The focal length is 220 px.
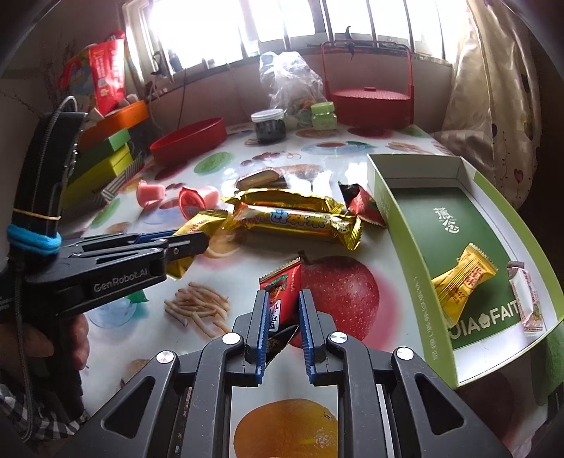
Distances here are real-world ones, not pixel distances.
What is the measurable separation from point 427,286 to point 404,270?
4.4cm

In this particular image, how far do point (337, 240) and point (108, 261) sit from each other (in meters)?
0.17

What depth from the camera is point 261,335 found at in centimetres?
8.1

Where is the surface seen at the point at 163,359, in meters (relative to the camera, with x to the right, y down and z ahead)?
(-0.043, 0.044, 0.062)

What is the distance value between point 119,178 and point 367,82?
77.9 cm

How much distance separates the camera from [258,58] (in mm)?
498

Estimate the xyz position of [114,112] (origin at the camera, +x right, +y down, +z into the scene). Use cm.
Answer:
(-52.1, -39.7, 43.7)

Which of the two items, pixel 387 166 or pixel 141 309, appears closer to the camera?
pixel 141 309

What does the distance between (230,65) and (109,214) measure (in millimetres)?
567

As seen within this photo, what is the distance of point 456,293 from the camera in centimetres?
10.8

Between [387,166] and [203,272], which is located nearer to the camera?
[203,272]

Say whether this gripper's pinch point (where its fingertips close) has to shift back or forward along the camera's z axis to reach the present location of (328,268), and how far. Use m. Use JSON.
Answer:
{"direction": "forward", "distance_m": 0.043}

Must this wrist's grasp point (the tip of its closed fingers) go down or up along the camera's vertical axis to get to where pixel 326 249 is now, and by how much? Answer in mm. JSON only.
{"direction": "up", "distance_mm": 28}

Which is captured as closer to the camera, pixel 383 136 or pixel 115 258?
pixel 115 258

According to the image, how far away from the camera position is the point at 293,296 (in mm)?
116

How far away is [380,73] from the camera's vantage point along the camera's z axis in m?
0.47

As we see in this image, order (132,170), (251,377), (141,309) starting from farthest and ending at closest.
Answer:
(132,170) → (141,309) → (251,377)

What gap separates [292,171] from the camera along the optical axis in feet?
0.99

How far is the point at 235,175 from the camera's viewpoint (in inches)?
12.93

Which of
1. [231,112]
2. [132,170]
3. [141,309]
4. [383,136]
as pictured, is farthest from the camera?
[231,112]

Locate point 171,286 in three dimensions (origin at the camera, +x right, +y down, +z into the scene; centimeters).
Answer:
(-10.7, 4.5, 18.8)

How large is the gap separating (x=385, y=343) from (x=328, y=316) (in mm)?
62

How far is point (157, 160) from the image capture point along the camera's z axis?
1.512 ft

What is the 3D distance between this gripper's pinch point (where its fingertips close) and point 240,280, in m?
0.06

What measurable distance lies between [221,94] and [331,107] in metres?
0.42

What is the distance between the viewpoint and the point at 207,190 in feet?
0.83

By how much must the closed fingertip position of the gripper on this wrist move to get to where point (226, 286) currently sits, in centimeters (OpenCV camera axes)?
(-4.8, 0.3, 4.8)
